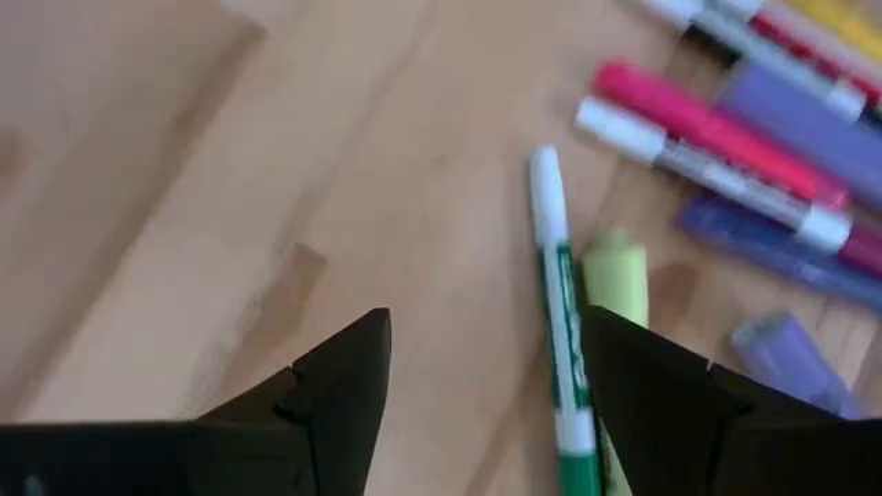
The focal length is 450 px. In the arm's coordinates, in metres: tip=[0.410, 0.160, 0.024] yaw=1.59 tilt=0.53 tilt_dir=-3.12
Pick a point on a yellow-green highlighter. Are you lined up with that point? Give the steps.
Yellow-green highlighter: at (613, 259)
Spot straight below the gripper: (484, 325)
Offset right in the image: about 0.037 m
Offset up in the image: about 0.018 m
Image right, in the arm's axes = (cos(yaw), sin(yaw)) = (cos(1.59), sin(1.59)) = (-0.019, 1.000)
Image up, in the arm's axes = (-sin(yaw), cos(yaw)) = (-1.000, -0.019)
Move = offset right * image right + offset up * image up = 0.037 * (-0.019, 1.000) + 0.018 * (-1.000, -0.019) = (-0.019, 0.037) m
New position = tip + move = (0.410, 0.160) + (-0.019, 0.037) = (0.391, 0.197) m
Distance to move = sqrt((-0.019)^2 + 0.037^2) = 0.042 m
Lined up (within 0.02 m)? 0.042 >= 0.02, so no
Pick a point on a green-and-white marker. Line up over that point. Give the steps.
Green-and-white marker: at (573, 415)
Spot straight below the gripper: (484, 325)
Offset right in the image: about 0.025 m
Offset up in the image: about -0.025 m
Image right, in the arm's axes = (cos(yaw), sin(yaw)) = (cos(1.59), sin(1.59)) = (-0.019, 1.000)
Image up, in the arm's axes = (-sin(yaw), cos(yaw)) = (-1.000, -0.019)
Move = offset right * image right + offset up * image up = 0.025 * (-0.019, 1.000) + (-0.025) * (-1.000, -0.019) = (0.025, 0.025) m
New position = tip + move = (0.410, 0.160) + (0.025, 0.025) = (0.435, 0.185) m
Distance to move = sqrt(0.025^2 + 0.025^2) = 0.035 m
Lined up before the move (within 0.02 m)? 0.035 >= 0.02, so no
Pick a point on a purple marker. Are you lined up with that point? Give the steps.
Purple marker: at (773, 345)
Spot straight below the gripper: (484, 325)
Offset right in the image: about 0.081 m
Offset up in the image: about -0.006 m
Image right, in the arm's axes = (cos(yaw), sin(yaw)) = (cos(1.59), sin(1.59)) = (-0.019, 1.000)
Image up, in the arm's axes = (-sin(yaw), cos(yaw)) = (-1.000, -0.019)
Move = offset right * image right + offset up * image up = 0.081 * (-0.019, 1.000) + (-0.006) * (-1.000, -0.019) = (0.004, 0.081) m
New position = tip + move = (0.410, 0.160) + (0.004, 0.081) = (0.414, 0.241) m
Distance to move = sqrt(0.004^2 + 0.081^2) = 0.081 m
Lined up (within 0.02 m)? 0.081 >= 0.02, so no
